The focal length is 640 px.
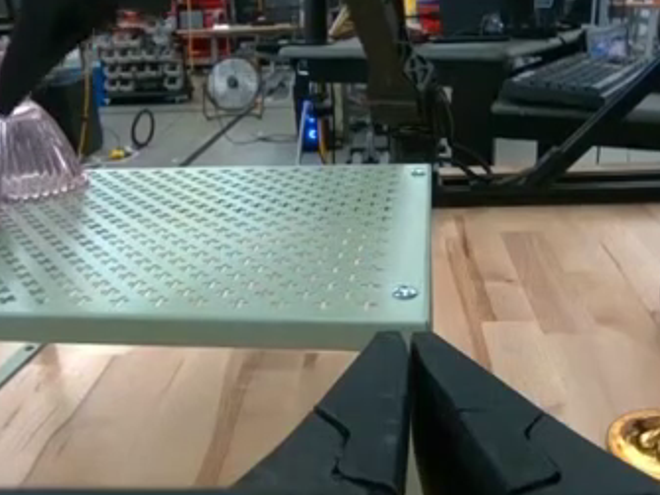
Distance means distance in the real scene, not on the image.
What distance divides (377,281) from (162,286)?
80mm

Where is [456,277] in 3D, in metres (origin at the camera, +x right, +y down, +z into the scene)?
(0.113, 0.027, 0.569)

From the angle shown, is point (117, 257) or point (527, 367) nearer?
point (117, 257)

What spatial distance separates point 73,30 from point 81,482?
0.808 ft

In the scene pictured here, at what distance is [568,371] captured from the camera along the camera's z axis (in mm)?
433

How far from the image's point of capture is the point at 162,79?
13.886 ft

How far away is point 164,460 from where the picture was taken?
1.228 feet

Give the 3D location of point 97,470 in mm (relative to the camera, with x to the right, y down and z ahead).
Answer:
(-134, 129, 371)

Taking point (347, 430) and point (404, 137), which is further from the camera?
point (404, 137)

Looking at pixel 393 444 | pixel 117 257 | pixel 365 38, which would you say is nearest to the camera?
pixel 393 444

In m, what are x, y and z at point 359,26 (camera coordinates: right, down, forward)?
(0.030, -0.220, 0.637)

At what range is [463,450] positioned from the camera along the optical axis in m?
0.072

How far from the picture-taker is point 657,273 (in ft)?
1.883

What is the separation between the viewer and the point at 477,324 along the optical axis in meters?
0.493

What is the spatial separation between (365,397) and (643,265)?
56.9 cm

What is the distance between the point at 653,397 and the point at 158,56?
422.6 cm

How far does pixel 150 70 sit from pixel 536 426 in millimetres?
4463

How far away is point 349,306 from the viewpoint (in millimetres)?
215

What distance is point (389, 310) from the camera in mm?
213

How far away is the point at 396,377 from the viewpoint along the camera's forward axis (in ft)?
0.280

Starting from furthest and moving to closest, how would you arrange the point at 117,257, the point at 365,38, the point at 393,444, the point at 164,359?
the point at 365,38
the point at 164,359
the point at 117,257
the point at 393,444

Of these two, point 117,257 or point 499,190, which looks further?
point 499,190

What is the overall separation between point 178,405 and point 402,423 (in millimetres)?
374
